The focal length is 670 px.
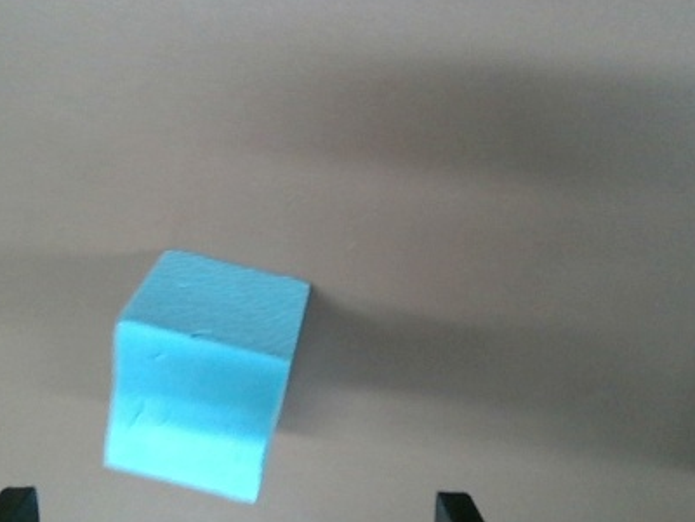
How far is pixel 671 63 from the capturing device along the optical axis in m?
0.23

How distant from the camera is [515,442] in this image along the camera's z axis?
29.7 cm

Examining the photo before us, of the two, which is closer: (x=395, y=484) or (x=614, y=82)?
(x=614, y=82)

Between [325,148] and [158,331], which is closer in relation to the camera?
[158,331]

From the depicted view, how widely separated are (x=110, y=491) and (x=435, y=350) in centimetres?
17.7

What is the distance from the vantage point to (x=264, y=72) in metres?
0.24

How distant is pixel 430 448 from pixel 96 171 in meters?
0.18

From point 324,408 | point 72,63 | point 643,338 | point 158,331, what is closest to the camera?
point 158,331

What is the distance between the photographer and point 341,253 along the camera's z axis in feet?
0.87

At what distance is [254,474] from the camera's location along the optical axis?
0.780 ft

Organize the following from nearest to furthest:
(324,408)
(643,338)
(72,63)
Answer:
1. (72,63)
2. (643,338)
3. (324,408)

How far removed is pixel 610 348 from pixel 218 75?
18.6cm

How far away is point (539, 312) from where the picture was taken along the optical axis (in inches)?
10.69

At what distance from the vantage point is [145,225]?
26.5 cm

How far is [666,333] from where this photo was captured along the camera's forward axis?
27.2 centimetres

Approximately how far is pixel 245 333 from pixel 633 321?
0.15 meters

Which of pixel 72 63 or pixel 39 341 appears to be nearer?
pixel 72 63

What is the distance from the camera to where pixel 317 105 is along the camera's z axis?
0.24 meters

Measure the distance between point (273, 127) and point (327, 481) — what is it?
0.17 metres

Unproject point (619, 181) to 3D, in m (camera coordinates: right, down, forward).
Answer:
(0.097, -0.028, 0.249)

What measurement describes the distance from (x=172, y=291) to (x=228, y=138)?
0.06m

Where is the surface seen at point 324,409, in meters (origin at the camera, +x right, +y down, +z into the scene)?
(-0.011, 0.065, 0.296)

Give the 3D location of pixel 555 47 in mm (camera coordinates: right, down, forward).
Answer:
(69, -71, 231)
